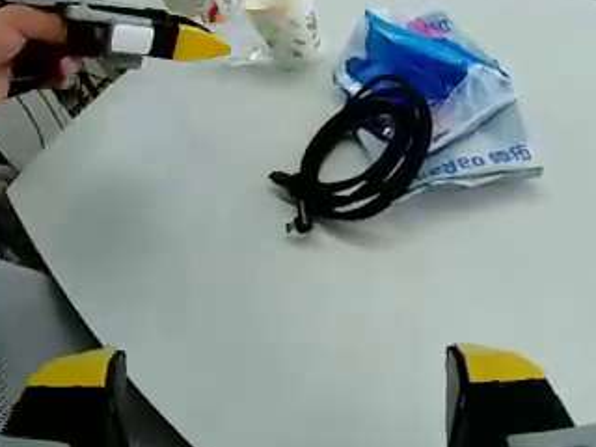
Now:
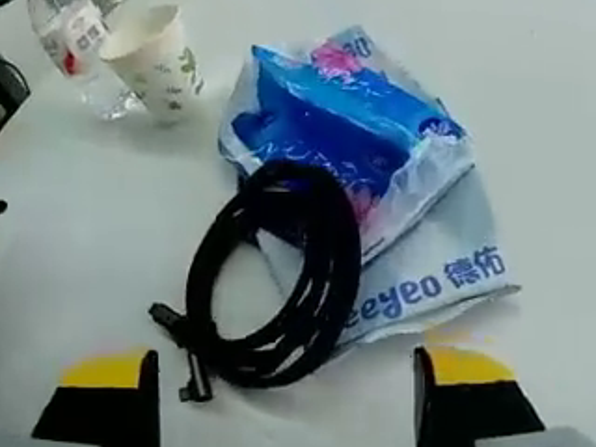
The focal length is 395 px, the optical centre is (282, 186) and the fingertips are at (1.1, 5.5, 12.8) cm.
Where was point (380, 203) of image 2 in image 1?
[447, 105]
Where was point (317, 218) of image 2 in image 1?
[402, 116]
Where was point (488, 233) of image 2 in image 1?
[521, 139]
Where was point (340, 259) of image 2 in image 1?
[416, 138]
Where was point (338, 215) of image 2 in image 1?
[418, 111]
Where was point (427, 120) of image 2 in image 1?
[483, 64]
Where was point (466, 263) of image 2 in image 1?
[504, 152]
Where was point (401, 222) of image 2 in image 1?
[460, 126]
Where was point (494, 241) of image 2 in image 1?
[525, 142]
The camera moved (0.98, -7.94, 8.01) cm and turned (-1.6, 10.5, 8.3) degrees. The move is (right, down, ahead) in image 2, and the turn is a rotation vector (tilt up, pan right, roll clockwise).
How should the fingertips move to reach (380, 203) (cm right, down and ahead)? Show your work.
Match in image 1: (447, 105)
Lens distortion: too large to triangulate
Depth ≈ 16.8 cm
Right of the camera ≈ 4.3 cm
Down from the camera ≈ 0.8 cm
Offset = (right, down, depth) - fingertips = (4.3, 0.8, 16.8) - (1.1, 5.5, 12.8) = (3.2, -4.7, 4.0) cm
Between the fingers? no
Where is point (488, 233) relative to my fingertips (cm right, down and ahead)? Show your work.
Match in image 1: (521, 139)
Lens distortion: too large to triangulate
Depth ≈ 16.8 cm
Right of the camera ≈ 9.8 cm
Down from the camera ≈ 2.3 cm
Offset = (right, down, depth) - fingertips = (9.8, 2.3, 16.8) - (1.1, 5.5, 12.8) = (8.7, -3.2, 4.0) cm
Between the fingers? no
